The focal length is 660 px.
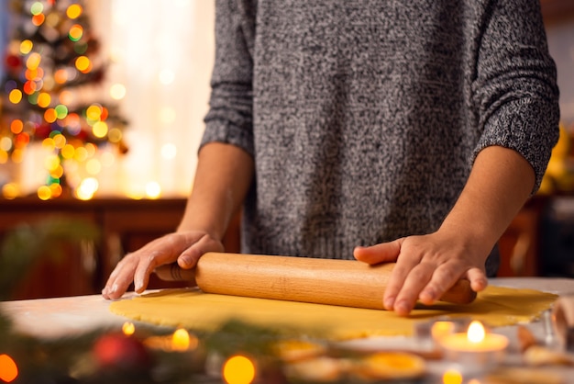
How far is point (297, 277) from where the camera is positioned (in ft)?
2.67

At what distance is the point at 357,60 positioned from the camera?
3.64ft

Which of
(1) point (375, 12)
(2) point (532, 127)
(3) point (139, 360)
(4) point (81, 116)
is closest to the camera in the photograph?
(3) point (139, 360)

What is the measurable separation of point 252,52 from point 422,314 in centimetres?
68

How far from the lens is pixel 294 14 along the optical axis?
1156 millimetres

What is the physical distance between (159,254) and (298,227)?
29 centimetres

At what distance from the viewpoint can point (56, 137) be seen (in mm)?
2729

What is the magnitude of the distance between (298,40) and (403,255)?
527 mm

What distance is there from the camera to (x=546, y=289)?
0.98 meters

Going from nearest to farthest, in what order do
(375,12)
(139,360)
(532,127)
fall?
(139,360) → (532,127) → (375,12)

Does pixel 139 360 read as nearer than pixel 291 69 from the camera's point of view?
Yes

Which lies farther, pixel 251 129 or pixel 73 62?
pixel 73 62

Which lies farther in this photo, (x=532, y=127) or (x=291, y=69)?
(x=291, y=69)

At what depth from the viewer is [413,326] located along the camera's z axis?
650 mm

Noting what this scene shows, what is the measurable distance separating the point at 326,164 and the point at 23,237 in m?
0.79

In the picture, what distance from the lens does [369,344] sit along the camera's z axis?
0.61 m

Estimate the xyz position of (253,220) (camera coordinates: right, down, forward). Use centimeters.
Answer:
(-6, 5, 127)

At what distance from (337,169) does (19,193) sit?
7.43 ft

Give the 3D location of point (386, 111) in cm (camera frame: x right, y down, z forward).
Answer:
(17, -13, 110)

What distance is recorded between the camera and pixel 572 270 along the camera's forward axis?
9.12ft

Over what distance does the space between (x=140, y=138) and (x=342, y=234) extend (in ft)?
7.47

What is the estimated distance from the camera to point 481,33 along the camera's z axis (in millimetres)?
1037

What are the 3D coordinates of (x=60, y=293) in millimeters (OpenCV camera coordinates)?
(-825, 368, 2398)
